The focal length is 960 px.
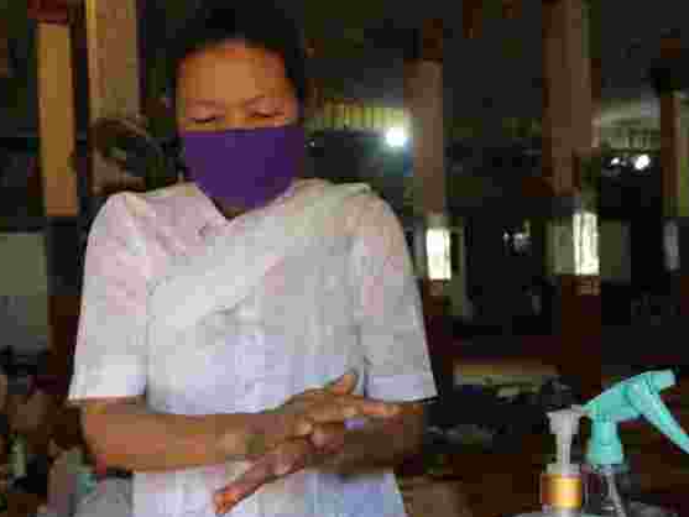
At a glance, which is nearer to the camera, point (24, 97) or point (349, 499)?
point (349, 499)

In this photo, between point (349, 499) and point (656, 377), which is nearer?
point (656, 377)

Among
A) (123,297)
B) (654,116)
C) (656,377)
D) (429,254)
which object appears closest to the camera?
(656,377)

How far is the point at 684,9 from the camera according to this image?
9557mm

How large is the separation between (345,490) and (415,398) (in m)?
0.14

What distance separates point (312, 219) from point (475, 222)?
57.3ft

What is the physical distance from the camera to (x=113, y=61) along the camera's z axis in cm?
573

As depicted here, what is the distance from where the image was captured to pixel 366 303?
117cm

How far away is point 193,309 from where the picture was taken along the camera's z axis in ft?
3.58

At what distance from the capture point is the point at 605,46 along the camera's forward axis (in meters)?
11.0

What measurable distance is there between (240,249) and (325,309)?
4.9 inches

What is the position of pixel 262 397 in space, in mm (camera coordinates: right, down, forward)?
(-94, 161, 1115)

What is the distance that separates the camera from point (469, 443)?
22.6 feet

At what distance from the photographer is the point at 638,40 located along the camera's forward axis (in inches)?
423

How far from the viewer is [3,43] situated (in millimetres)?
9125

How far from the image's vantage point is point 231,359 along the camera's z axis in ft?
3.64

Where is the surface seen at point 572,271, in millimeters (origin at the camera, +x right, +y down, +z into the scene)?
(1991, 112, 8298)

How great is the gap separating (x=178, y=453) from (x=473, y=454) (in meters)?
5.90

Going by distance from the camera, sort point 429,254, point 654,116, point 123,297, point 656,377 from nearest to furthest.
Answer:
1. point 656,377
2. point 123,297
3. point 429,254
4. point 654,116

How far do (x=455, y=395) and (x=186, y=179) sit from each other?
665 centimetres

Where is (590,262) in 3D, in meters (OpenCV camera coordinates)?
(2.18, 0.04, 8.39)

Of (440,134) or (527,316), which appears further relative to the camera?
(527,316)

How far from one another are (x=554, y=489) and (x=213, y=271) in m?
0.47
